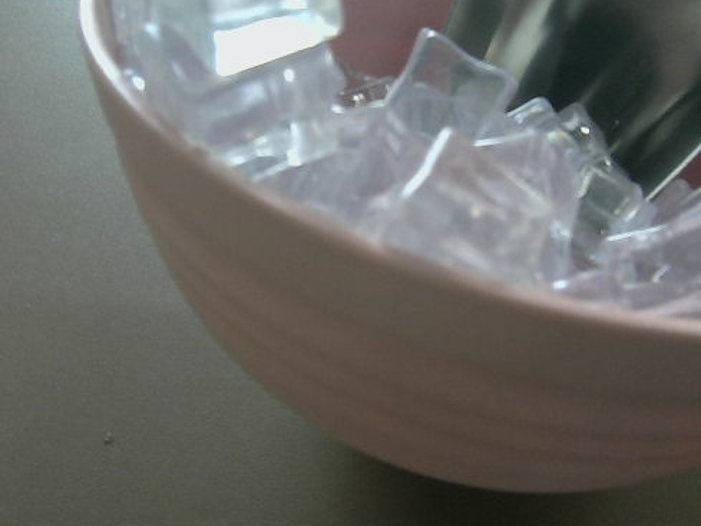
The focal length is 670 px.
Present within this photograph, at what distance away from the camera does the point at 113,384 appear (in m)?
0.226

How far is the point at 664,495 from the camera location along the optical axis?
0.192 metres

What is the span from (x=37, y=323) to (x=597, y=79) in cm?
20.5

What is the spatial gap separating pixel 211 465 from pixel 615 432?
13.8 cm

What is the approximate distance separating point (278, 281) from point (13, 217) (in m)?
0.214

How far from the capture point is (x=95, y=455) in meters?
0.211

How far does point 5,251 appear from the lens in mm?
265

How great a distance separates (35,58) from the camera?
1.130 ft

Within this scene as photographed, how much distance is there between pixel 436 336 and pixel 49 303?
0.196 m

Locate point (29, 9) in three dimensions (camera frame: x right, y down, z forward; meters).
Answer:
(-0.174, -0.138, 0.373)

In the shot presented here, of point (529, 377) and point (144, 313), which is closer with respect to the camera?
point (529, 377)

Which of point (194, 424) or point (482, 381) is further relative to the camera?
point (194, 424)

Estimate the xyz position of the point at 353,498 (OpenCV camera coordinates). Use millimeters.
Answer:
(1, 70, 197)

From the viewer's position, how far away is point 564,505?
0.192 m

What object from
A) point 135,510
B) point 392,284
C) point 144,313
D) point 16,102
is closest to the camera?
point 392,284

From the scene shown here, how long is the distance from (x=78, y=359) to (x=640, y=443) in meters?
0.189

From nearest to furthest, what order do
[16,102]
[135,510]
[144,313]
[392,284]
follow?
[392,284] → [135,510] → [144,313] → [16,102]

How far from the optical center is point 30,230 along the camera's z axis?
272 mm

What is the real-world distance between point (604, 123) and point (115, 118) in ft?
0.470

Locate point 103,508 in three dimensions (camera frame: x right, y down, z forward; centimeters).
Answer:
(-7.3, 7.3, 20.1)

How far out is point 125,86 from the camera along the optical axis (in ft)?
0.365

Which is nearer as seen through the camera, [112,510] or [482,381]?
[482,381]

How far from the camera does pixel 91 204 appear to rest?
0.915 ft
